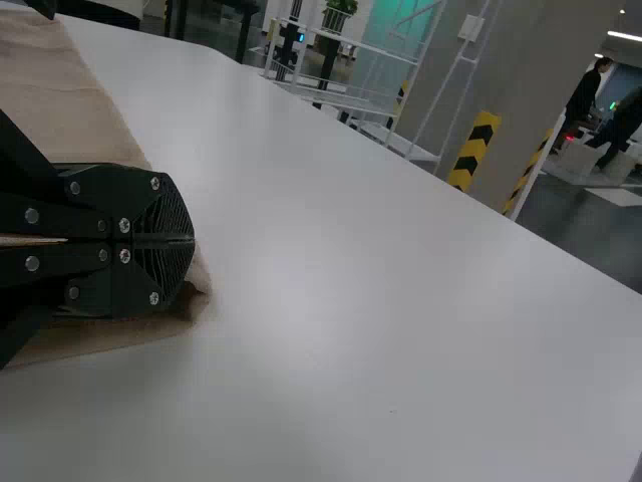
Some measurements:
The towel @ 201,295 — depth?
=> It's about 237 mm away.
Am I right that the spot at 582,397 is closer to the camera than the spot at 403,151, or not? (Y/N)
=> Y
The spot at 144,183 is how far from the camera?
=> That's 157 mm.
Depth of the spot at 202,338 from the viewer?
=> It's 217 mm away.
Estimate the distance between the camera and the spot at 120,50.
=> It's roughly 762 mm from the lens.
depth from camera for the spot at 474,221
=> Somewhere near 509 mm.
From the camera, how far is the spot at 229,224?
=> The camera is 332 mm from the spot at 229,224.
